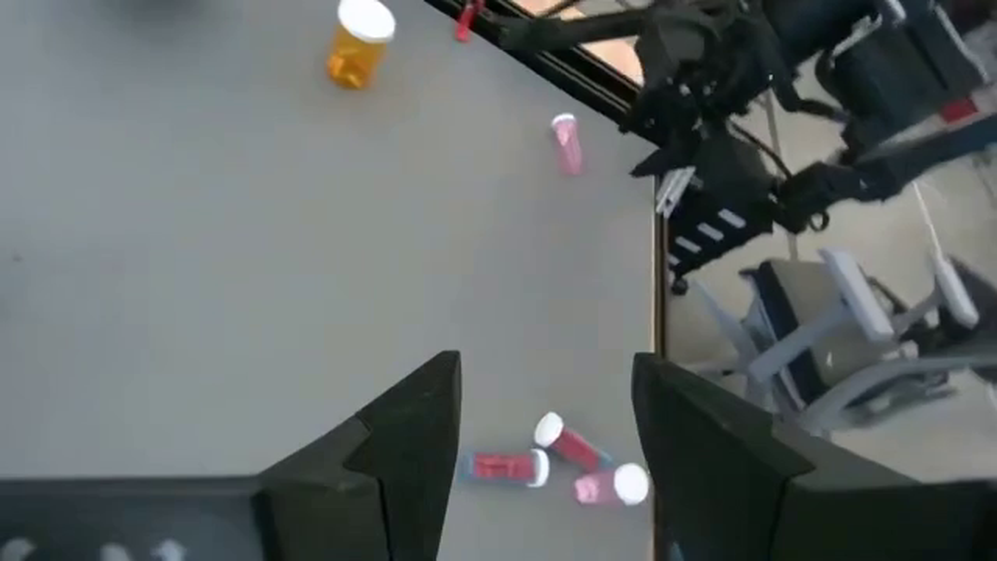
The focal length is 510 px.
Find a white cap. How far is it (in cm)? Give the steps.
Position in the image: (631, 483)
Edges: (631, 463), (631, 505)
Size in pixels = 505 - 463 = 42 px
True size: about 2.8 cm
Depth = focal length * true size / size in pixels = 510 * 2.8 / 42 = 34.0 cm
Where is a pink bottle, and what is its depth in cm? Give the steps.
Position in the image: (566, 123)
Edges: (562, 114), (572, 175)
Size in pixels = sqrt((572 - 562)^2 + (175 - 114)^2) = 62 px
True size: about 7.1 cm
Depth = focal length * true size / size in pixels = 510 * 7.1 / 62 = 58.4 cm
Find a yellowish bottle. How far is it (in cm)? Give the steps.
Position in the image: (365, 28)
Edges: (333, 38), (385, 49)
Size in pixels = sqrt((385 - 333)^2 + (49 - 38)^2) = 53 px
True size: about 4.2 cm
Depth = focal length * true size / size in pixels = 510 * 4.2 / 53 = 40.4 cm
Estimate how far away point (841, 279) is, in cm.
115.5
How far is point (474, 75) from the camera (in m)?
0.53
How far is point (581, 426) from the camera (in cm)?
42.7
